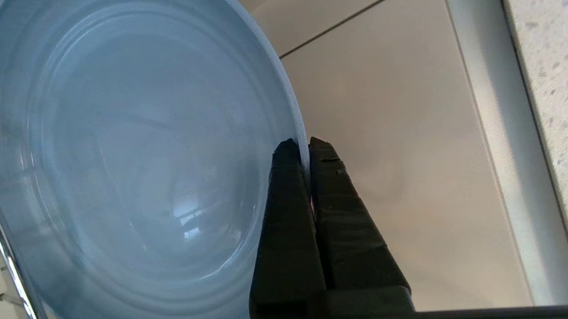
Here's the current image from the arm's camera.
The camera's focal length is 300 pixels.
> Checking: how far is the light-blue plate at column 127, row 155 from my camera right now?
Roughly 0.215 m from the viewpoint.
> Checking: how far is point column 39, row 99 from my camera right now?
Roughly 0.210 m from the viewpoint.
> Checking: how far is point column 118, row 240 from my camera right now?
Roughly 0.216 m from the viewpoint.
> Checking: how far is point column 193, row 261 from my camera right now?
Roughly 0.209 m from the viewpoint.
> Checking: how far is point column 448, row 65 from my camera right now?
Roughly 0.252 m from the viewpoint.
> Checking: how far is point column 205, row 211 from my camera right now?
Roughly 0.205 m from the viewpoint.
